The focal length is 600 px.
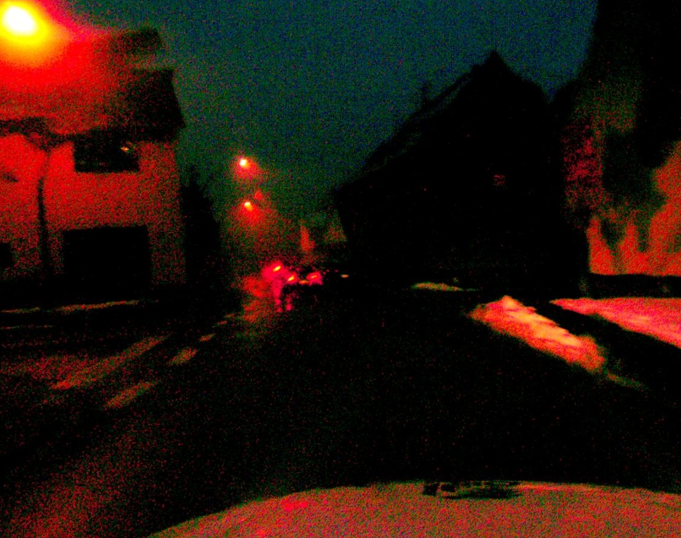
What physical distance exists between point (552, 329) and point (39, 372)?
26.8 feet

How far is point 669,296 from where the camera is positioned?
44.2 feet

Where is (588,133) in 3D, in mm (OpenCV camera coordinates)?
(6249, -3420, 14196)

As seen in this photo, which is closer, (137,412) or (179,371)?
(137,412)

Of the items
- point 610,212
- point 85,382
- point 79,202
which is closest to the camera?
point 85,382

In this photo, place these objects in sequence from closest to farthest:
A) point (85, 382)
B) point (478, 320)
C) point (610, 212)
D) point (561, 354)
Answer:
1. point (561, 354)
2. point (85, 382)
3. point (478, 320)
4. point (610, 212)

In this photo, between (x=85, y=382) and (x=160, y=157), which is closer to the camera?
(x=85, y=382)

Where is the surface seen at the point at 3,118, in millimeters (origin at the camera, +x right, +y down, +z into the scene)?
(-9932, -4534, 20397)

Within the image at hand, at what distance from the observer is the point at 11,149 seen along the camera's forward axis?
20.8 meters

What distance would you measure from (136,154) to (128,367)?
13262 millimetres

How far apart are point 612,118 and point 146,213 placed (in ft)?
51.0

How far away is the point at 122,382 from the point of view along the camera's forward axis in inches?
345

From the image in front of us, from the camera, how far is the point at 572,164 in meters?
15.1

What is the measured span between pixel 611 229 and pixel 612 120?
9.66 feet

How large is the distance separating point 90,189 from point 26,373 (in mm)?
12757

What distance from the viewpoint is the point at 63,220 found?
839 inches

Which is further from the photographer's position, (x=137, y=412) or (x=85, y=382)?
(x=85, y=382)

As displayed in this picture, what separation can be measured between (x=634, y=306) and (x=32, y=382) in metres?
10.2

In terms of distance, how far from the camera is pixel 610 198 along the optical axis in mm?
15433

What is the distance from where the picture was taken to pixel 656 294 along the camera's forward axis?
45.7 feet

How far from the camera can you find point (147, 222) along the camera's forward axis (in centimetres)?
2201

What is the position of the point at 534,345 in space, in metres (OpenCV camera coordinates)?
(3.19, 1.27, 9.49)

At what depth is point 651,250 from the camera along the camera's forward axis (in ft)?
45.8
